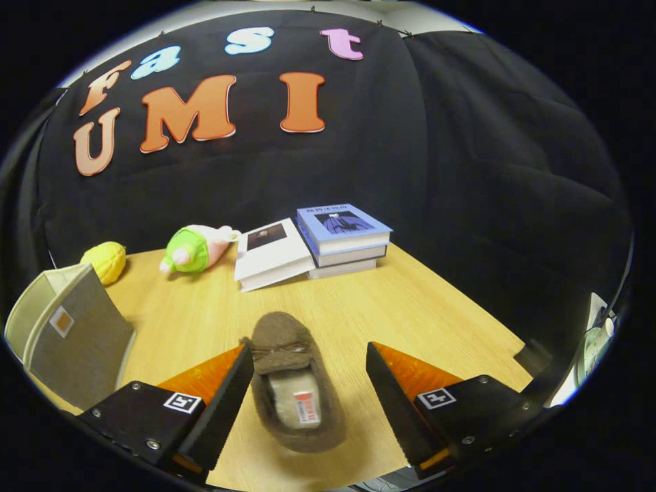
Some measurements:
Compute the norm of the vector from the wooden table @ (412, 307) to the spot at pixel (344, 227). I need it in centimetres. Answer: 22.1 centimetres
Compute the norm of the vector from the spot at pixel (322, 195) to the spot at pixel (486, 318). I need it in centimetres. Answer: 68.4 centimetres
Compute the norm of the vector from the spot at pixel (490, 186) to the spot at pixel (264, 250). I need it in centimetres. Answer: 78.5 centimetres
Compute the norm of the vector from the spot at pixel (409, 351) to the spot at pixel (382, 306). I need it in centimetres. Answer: 11.0 centimetres
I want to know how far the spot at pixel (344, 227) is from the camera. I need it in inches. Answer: 17.8 inches
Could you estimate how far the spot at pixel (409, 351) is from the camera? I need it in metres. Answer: 0.256 metres
